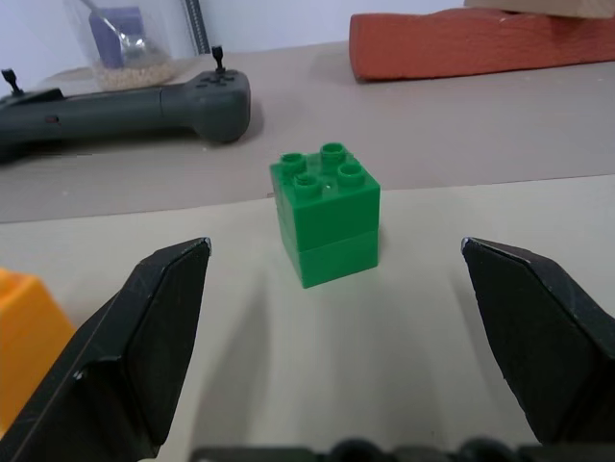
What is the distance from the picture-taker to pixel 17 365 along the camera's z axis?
9.5 cm

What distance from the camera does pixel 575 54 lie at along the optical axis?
12.30 inches

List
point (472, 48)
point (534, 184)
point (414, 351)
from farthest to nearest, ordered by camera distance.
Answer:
point (472, 48) → point (534, 184) → point (414, 351)

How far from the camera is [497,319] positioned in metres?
0.086

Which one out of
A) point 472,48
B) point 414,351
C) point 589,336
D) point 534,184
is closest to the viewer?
point 589,336

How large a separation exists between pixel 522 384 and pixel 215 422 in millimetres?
78

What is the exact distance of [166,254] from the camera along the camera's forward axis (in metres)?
0.084

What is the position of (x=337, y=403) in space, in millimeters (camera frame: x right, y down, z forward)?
(9, 48, 105)

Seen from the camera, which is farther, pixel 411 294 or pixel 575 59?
pixel 575 59

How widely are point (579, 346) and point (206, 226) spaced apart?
15.8 centimetres

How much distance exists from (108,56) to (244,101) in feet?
0.824

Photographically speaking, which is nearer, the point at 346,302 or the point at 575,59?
the point at 346,302

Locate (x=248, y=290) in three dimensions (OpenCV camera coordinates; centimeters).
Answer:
(-2.2, 2.2, 14.8)

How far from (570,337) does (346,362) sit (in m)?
0.066

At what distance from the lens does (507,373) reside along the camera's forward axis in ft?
0.264

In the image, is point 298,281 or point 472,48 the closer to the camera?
point 298,281

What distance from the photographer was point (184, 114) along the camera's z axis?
245 millimetres

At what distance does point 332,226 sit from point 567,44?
31.2 cm

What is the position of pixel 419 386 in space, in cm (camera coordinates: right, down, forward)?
(3.2, 4.3, 10.6)

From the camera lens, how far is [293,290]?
0.145 metres

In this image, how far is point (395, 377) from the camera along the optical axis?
109 mm

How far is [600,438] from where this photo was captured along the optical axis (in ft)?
0.198

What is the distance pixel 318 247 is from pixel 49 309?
81 millimetres
